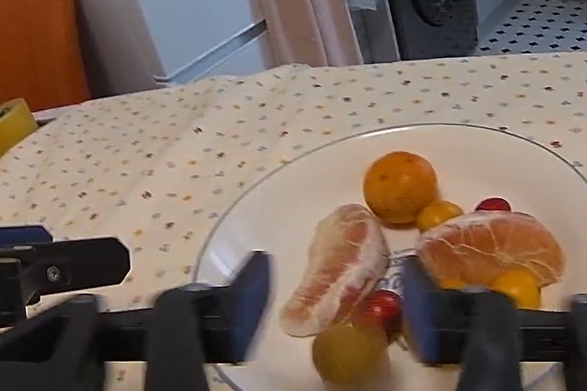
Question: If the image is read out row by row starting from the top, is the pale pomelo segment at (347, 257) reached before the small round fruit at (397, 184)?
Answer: no

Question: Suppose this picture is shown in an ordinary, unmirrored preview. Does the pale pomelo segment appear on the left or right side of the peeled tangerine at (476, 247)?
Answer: left

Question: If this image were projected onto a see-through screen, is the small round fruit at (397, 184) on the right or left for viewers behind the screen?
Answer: left

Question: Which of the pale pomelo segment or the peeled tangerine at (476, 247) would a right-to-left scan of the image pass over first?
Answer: the peeled tangerine

